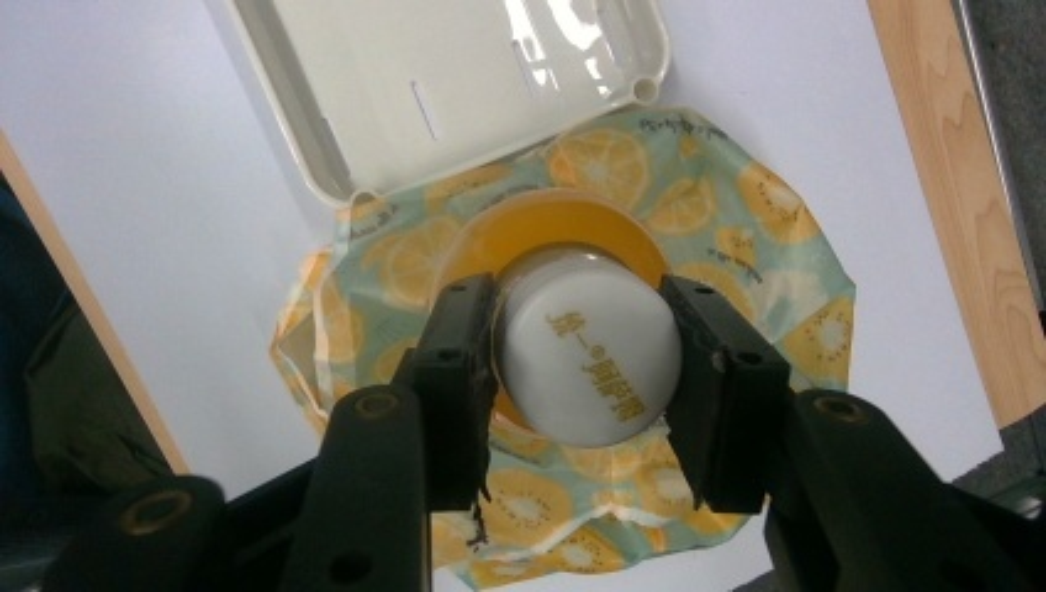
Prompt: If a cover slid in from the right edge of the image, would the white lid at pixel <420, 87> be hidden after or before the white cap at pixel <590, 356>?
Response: After.

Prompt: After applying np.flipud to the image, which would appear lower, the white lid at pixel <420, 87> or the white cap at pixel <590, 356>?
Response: The white lid.

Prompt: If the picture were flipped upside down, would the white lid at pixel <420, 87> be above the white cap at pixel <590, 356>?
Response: No.

